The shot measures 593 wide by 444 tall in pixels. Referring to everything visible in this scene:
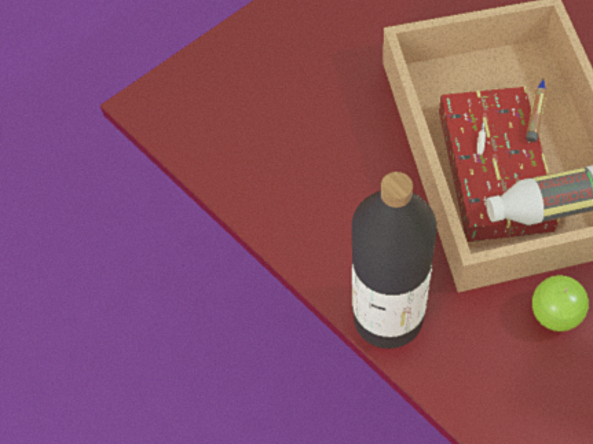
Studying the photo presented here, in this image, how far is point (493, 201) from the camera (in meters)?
1.12

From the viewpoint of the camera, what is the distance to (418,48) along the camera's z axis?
4.296ft

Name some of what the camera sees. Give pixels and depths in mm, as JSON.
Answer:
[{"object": "marker", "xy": [537, 113], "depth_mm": 1203}, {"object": "bottle", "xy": [391, 263], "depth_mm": 923}]

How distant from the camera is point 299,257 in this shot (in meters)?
1.19

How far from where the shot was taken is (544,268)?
3.778 feet

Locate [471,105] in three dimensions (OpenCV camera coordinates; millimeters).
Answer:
(237, -160, 1242)

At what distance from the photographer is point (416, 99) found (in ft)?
3.98

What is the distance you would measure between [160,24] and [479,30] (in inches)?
55.82

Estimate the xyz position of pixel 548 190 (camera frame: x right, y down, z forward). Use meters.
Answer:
(0.307, -0.039, 1.104)

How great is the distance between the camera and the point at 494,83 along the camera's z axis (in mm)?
1309

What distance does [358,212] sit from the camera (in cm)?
94.1

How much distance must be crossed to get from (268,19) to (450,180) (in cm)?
38.1

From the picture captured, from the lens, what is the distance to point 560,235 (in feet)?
3.61
